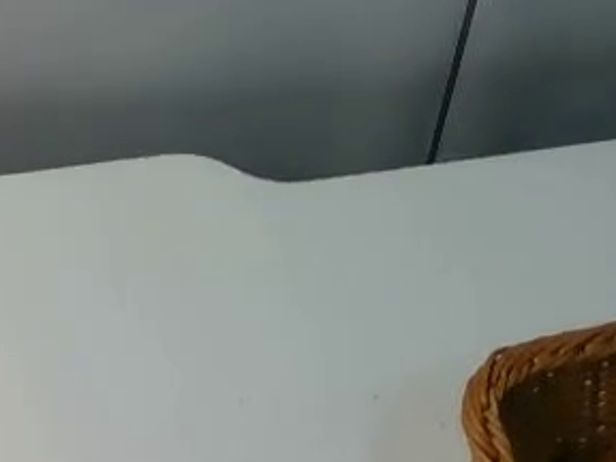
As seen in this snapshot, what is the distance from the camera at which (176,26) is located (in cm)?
65.6

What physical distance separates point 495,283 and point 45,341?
218 mm

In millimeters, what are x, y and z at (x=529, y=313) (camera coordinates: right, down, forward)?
(106, 40, 633)

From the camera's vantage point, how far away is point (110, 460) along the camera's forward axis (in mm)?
563

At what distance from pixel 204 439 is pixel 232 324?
0.209ft

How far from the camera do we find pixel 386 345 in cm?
61.4

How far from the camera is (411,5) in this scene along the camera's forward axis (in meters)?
0.68

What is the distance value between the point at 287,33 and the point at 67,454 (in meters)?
0.25

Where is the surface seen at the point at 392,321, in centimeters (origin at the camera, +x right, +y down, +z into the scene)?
(4.0, 4.3, 62.3)

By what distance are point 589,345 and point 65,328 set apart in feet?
0.77

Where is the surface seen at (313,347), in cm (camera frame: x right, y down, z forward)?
(0.3, 5.4, 61.0)

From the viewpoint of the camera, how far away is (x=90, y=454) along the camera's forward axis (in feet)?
1.85

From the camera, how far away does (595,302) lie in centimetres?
64.1

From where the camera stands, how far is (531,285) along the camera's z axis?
0.65 meters

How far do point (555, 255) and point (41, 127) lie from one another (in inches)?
10.77

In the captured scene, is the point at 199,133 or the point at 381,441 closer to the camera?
the point at 381,441

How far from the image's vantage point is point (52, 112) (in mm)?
683

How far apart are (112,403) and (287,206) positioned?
144mm

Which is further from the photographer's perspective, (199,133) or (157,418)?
(199,133)

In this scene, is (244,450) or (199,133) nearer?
(244,450)

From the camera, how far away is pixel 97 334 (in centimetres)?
60.3
